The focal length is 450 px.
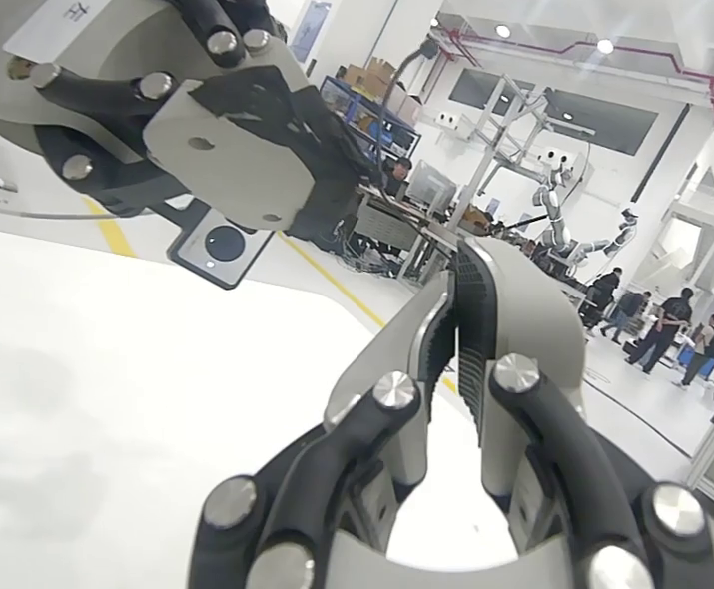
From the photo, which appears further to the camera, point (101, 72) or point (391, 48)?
point (391, 48)

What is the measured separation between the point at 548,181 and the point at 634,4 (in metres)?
3.088

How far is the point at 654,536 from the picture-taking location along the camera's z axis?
0.192 ft

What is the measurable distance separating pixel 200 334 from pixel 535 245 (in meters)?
3.884

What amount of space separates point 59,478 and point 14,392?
0.295ft

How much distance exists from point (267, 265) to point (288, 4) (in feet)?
17.351

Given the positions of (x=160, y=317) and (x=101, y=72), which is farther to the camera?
(x=160, y=317)

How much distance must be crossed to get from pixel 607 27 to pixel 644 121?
4.732 ft

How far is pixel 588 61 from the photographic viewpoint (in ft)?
19.348

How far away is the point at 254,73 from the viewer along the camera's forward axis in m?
0.134

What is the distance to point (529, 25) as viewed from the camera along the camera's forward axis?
19.705 feet

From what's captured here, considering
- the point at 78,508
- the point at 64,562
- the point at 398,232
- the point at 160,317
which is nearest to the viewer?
the point at 64,562

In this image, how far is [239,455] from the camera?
1.358 feet

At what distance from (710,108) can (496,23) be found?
11.009 feet

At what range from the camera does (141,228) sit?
278.3cm

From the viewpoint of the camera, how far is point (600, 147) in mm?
5824

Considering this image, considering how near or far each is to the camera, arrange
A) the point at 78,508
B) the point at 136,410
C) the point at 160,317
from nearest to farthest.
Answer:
the point at 78,508 < the point at 136,410 < the point at 160,317

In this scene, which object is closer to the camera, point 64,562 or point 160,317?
point 64,562

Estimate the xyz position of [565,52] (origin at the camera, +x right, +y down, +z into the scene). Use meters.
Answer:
(3.182, -3.715, 6.031)

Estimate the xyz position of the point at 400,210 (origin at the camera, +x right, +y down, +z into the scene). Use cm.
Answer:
(44.7, -78.9, 409.3)

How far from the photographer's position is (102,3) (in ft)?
0.529

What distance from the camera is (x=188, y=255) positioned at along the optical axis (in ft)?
0.799

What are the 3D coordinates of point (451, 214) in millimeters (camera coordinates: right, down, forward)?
(972, -803, 4280)
